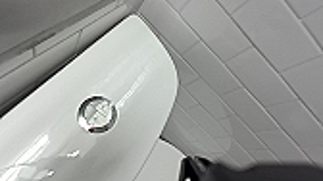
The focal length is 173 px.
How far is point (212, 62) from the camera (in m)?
0.413
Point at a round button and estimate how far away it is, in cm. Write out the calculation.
Position in the image: (96, 114)
Endpoints: (96, 95), (96, 131)
Size in the image = 131 - 95 = 36 px
Physical size: about 5.7 cm
Distance = focal length * physical size / size in the image = 173 * 5.7 / 36 = 27.4 cm
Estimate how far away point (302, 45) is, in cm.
29.8
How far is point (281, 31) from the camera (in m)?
0.302
